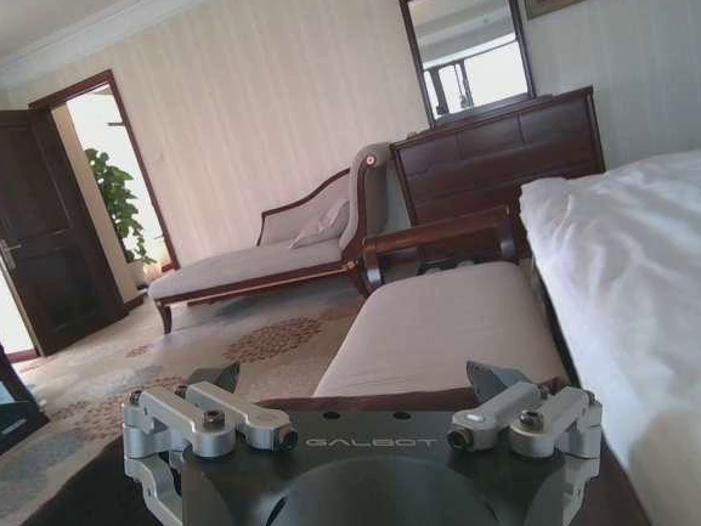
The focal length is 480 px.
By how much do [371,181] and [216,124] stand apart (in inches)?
60.27

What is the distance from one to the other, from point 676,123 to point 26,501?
3.891 metres

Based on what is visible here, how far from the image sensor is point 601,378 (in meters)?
0.439

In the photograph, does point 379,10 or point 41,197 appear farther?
point 41,197

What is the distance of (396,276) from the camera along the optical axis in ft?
10.662

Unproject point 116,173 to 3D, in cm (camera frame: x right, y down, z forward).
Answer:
(-247.4, -95.0, 491.9)

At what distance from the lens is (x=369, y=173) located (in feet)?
9.396

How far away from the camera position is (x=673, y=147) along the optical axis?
3.045 metres

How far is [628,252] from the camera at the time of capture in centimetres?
67.5

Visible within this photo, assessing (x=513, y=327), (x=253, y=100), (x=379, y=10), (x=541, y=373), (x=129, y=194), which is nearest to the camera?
(x=541, y=373)

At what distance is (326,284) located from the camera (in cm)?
356.5

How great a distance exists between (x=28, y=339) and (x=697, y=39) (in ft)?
16.403

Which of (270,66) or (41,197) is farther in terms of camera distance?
(41,197)

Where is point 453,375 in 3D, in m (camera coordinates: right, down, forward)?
(0.186, 0.204, 0.867)

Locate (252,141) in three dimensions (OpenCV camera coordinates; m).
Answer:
(-0.762, -0.941, 3.662)

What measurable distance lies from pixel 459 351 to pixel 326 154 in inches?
111.24

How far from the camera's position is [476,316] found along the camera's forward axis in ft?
3.604

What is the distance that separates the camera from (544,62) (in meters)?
3.088

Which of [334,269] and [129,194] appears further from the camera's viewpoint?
[129,194]

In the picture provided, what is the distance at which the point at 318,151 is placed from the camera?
11.716 ft

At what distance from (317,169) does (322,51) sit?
834 millimetres

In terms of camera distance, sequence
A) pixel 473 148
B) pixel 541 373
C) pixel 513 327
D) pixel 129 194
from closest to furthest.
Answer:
pixel 541 373 → pixel 513 327 → pixel 473 148 → pixel 129 194

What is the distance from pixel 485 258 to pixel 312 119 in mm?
1623
